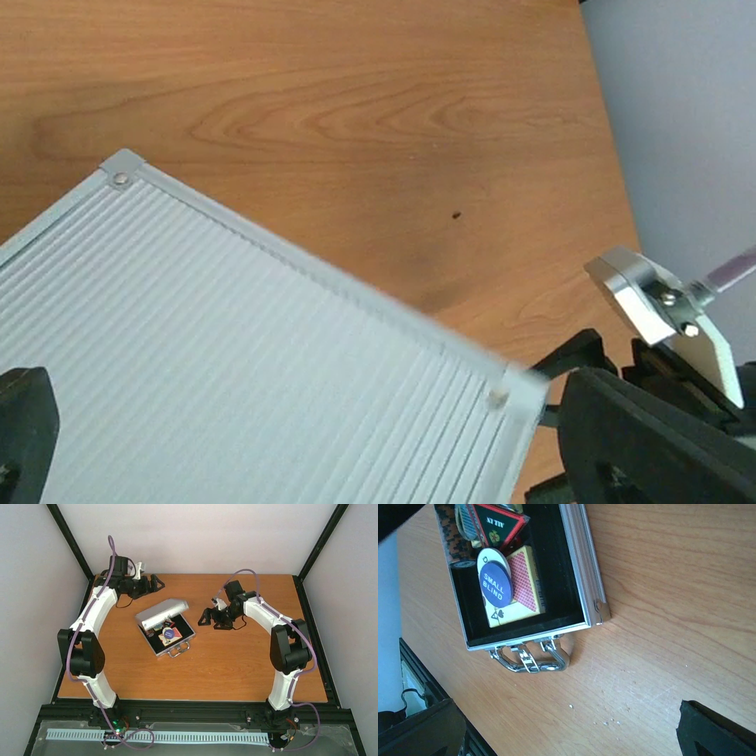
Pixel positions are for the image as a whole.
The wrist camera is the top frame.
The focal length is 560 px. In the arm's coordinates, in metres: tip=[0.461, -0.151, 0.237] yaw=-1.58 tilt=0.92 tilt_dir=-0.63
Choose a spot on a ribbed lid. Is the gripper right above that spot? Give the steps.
Ribbed lid: at (209, 383)
Going straight down, the gripper lands at: (110, 381)
Error right in the image ≈ 0.027 m
Error up in the image ≈ -0.001 m
Image right, in the arm's axes = (cos(yaw), sin(yaw)) = (cos(-1.58), sin(-1.58)) = (-0.009, -1.000)
Image up, in the arm's axes = (-sin(yaw), cos(yaw)) = (1.000, -0.009)
Move = error right · image right + error up · image up = 0.027 · (-0.009, -1.000) + (-0.001) · (1.000, -0.009) = (-0.001, -0.027) m
Target = tip + move = (0.461, -0.151) + (-0.001, -0.027) = (0.460, -0.178) m
Length of the move = √((-0.001)² + (-0.027)²) = 0.027 m
Lined up (within 0.02 m)? 0.027 ≥ 0.02, so no
